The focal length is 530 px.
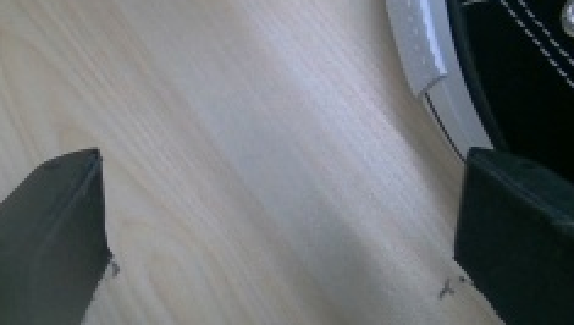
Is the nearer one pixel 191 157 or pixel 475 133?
pixel 475 133

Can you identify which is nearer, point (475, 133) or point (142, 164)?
point (475, 133)

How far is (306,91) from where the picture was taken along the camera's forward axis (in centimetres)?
16.6

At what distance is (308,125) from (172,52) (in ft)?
0.166

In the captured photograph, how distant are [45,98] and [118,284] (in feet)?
0.213

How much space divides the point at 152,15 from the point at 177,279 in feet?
0.283

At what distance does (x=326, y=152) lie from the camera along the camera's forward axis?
0.530 ft

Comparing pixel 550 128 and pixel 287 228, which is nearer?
pixel 550 128

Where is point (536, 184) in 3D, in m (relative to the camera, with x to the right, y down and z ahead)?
(0.037, 0.003, 0.084)

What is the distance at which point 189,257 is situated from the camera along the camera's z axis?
0.155 metres

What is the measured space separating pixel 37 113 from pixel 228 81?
6.3cm

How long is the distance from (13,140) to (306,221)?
0.317ft

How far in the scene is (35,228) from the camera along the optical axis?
0.234 ft

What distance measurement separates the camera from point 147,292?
153 millimetres

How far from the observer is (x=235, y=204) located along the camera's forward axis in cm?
15.8

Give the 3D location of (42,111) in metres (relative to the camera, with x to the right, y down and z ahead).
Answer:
(-0.079, -0.017, 0.165)

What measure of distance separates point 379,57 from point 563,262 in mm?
105

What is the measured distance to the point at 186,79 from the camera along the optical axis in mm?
167

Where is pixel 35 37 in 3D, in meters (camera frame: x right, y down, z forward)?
(-0.085, -0.042, 0.171)

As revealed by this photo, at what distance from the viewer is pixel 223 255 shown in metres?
0.155

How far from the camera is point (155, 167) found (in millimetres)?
161
